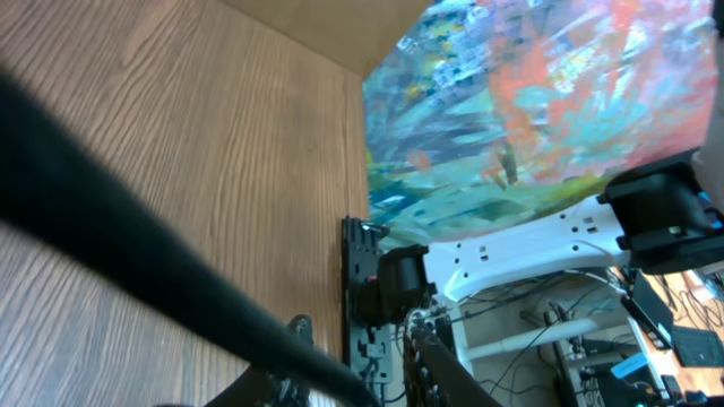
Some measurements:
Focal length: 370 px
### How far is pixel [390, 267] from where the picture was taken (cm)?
Around 44.6 cm

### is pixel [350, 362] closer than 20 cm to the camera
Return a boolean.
False

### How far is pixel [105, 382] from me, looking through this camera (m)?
Around 0.350 m

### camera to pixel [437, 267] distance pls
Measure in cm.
Around 41.3 cm

